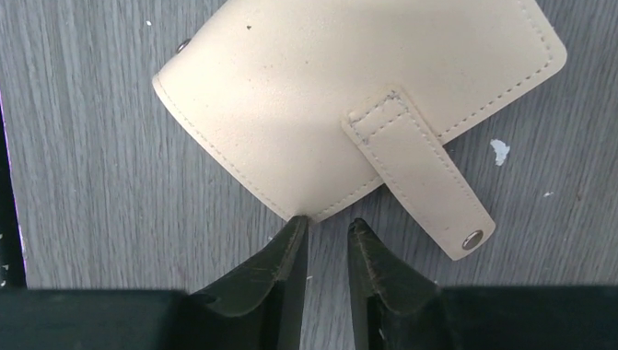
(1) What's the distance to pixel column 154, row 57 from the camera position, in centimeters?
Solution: It's about 14.6cm away.
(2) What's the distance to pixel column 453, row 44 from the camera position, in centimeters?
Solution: It's about 10.9cm away.
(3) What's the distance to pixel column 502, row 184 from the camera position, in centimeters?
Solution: It's about 15.0cm away.
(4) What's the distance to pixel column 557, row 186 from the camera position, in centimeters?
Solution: It's about 14.8cm away.
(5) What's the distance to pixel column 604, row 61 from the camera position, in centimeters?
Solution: It's about 13.3cm away.
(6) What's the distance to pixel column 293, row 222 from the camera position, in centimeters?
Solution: It's about 13.6cm away.
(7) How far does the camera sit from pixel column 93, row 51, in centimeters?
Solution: Maybe 14.8cm.
